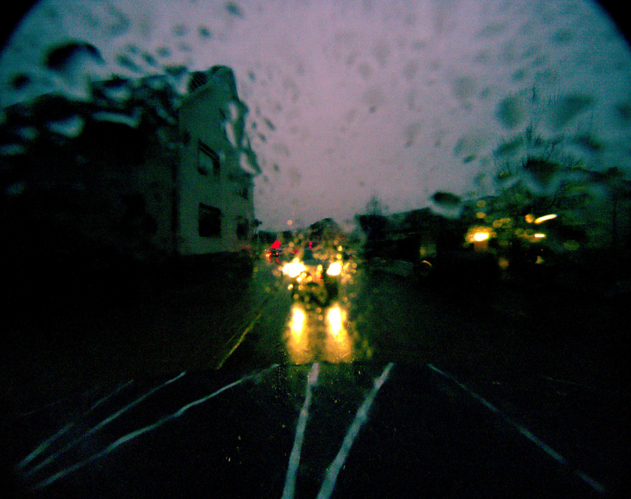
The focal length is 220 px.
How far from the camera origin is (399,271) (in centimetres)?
1606

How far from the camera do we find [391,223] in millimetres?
56599

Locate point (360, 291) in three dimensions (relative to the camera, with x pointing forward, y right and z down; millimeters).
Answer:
(8766, 1749, 1563)

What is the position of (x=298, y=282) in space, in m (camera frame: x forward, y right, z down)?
(8.42, -0.71, 1.15)

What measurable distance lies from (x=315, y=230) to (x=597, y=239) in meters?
61.6

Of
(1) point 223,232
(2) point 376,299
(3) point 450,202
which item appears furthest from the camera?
(3) point 450,202

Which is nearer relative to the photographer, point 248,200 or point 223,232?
point 223,232

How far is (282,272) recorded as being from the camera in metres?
17.1

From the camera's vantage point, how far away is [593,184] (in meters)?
18.7

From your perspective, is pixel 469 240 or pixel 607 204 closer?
pixel 469 240

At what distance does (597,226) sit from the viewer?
18.5 m

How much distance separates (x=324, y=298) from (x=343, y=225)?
6854 cm

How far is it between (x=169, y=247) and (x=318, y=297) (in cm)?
592

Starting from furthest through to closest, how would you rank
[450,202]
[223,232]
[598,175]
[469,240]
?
1. [450,202]
2. [598,175]
3. [469,240]
4. [223,232]

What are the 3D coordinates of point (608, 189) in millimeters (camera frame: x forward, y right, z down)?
(17937, 23634, -5011)

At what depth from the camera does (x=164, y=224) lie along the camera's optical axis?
27.5 ft

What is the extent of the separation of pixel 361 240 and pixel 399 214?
66.5ft

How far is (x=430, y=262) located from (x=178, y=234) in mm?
11200

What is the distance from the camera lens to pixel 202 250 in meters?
9.78

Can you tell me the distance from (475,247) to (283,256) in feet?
160

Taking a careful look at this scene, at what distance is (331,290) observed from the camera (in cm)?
871

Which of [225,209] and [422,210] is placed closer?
[225,209]

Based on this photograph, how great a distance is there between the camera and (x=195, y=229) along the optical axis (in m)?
9.31
